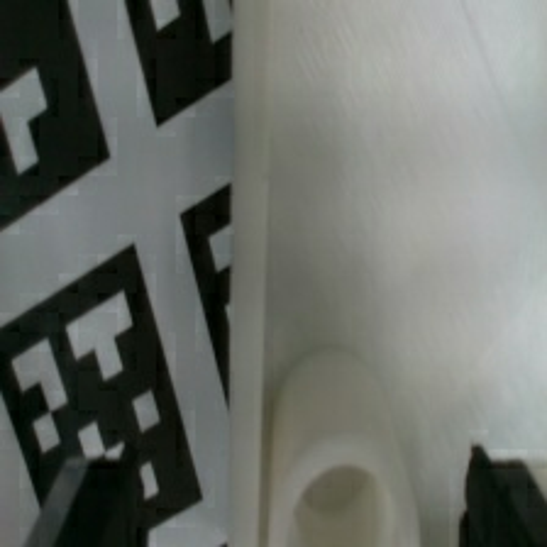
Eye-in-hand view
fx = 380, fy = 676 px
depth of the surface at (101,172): 10.2 centimetres
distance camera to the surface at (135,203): 10.4 centimetres
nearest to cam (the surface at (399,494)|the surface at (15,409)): the surface at (399,494)
